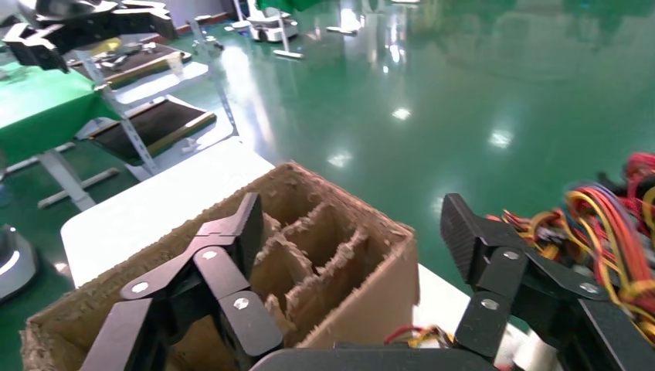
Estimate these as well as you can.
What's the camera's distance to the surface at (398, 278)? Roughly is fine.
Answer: 40 centimeters from the camera.
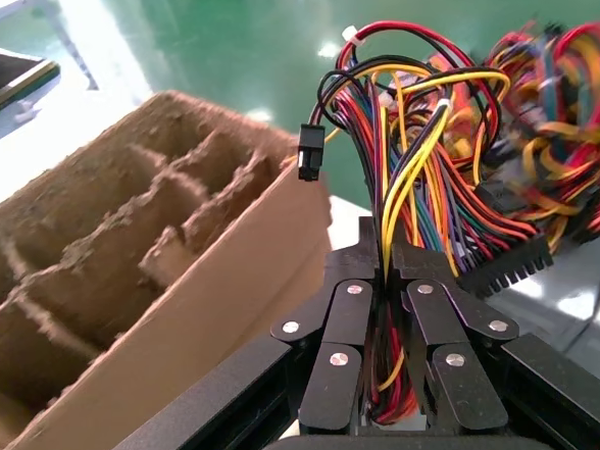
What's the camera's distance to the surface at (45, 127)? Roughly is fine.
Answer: 119 centimeters from the camera.
